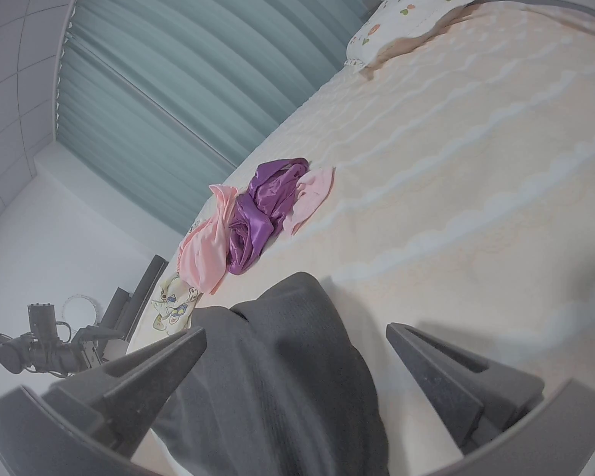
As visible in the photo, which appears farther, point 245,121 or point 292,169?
point 245,121

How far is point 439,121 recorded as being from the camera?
0.161 meters

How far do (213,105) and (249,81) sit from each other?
36.7cm

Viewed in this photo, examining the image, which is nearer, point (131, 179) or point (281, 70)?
point (281, 70)

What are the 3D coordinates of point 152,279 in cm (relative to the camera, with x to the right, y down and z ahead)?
(-188.3, 55.0, 218.7)

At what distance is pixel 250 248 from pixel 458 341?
0.256 metres

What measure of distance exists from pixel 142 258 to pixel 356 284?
304.4cm

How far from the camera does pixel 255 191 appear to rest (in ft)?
1.022

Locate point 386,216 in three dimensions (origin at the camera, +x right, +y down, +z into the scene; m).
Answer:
(0.075, -0.018, 0.158)

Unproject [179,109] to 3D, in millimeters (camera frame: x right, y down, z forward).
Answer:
(-1002, -1097, 1329)

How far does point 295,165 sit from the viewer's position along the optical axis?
12.57 inches

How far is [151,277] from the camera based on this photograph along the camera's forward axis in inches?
85.94

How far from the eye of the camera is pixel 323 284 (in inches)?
6.65

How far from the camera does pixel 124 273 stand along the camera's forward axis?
6.697 ft

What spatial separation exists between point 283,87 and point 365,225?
58.30 inches

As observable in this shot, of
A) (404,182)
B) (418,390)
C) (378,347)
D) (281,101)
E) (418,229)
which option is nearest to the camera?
(418,390)

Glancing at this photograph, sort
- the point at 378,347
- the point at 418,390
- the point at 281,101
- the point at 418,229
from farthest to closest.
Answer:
the point at 281,101, the point at 418,229, the point at 378,347, the point at 418,390

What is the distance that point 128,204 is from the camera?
2.180m

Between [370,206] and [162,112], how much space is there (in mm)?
2033

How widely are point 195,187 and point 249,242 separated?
2.085 m

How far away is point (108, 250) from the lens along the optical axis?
6.433 feet

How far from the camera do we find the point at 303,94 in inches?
47.93

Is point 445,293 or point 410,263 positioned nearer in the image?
point 445,293
